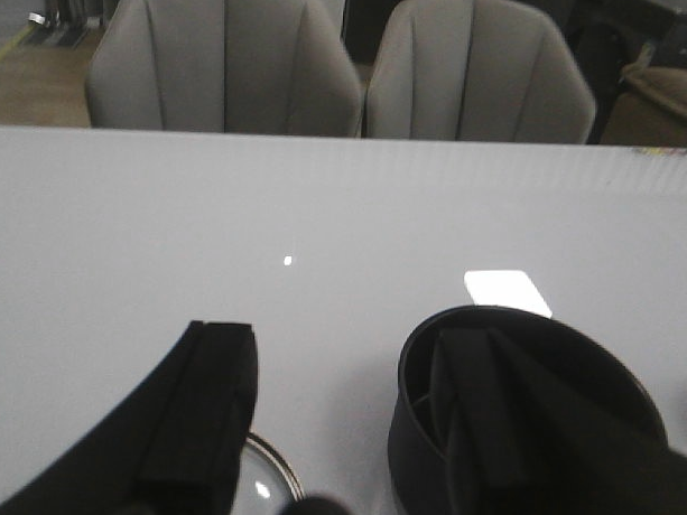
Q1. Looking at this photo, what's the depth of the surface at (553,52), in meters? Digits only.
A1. 1.121

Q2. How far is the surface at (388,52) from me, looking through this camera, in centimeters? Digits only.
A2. 106.3

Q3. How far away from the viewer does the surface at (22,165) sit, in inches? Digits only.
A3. 26.8

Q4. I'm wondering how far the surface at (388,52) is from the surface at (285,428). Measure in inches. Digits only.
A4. 33.1

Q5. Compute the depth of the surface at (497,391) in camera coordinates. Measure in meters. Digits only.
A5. 0.097

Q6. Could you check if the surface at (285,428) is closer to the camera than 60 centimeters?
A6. yep

